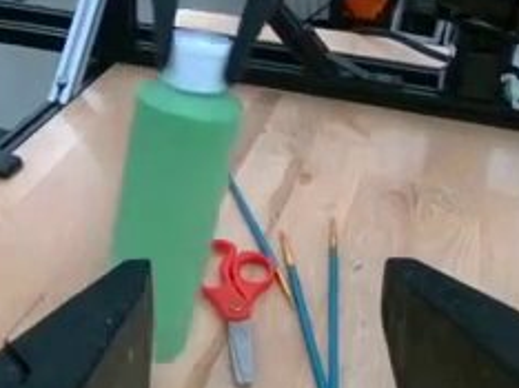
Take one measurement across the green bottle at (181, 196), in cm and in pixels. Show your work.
Physical size ≈ 4.7 cm
Opposite edges: (123, 188), (221, 203)
Size in the image = √((221 − 123)² + (203 − 188)²) = 99 px
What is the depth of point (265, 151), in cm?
61.3
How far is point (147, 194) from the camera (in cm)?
32.9
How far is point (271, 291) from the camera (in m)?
0.458
